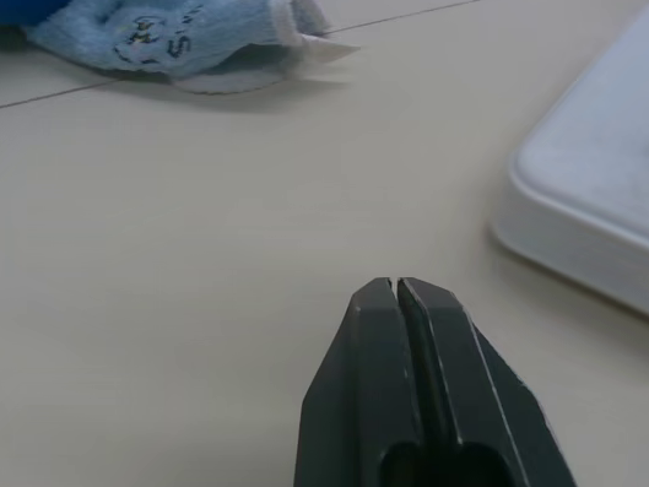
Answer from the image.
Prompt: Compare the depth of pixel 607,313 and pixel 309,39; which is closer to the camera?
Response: Pixel 607,313.

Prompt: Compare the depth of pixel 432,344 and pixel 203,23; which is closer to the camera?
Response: Pixel 432,344.

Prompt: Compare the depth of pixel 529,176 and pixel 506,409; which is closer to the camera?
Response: Pixel 506,409.

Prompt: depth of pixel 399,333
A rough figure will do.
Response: ~69 mm.

